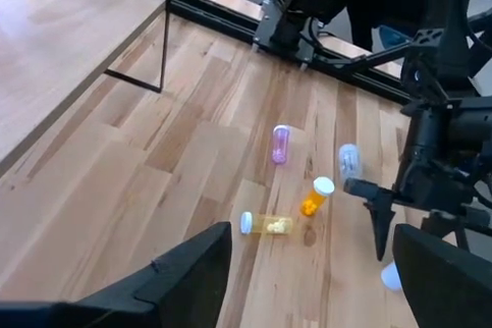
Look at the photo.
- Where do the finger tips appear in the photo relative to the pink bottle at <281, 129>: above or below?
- In the photo, the finger tips are below the pink bottle at <281, 129>.
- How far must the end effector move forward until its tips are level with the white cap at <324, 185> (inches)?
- 12.0 inches more.
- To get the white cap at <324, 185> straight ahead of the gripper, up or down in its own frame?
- In the gripper's frame, pointing straight at the white cap at <324, 185> requires the gripper to move down.
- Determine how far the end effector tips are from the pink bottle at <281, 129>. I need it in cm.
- It measures 43.6 centimeters.
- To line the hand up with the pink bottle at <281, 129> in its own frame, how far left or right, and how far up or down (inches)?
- Go 0.9 inches to the left and 1.9 inches down.
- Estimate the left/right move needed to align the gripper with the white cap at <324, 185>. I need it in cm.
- Approximately 3.4 centimeters to the right.
